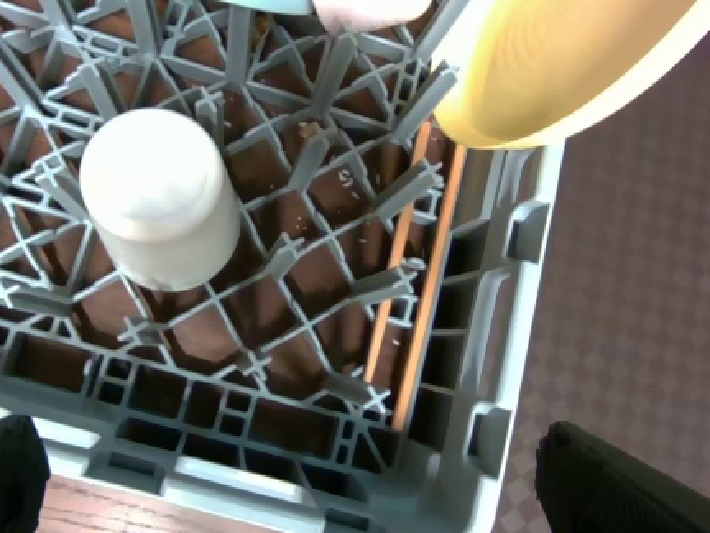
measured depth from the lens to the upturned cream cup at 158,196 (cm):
20.1
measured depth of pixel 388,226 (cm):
32.8
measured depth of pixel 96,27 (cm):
30.7
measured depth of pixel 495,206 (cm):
29.2
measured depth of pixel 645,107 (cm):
39.8
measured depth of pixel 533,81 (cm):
28.5
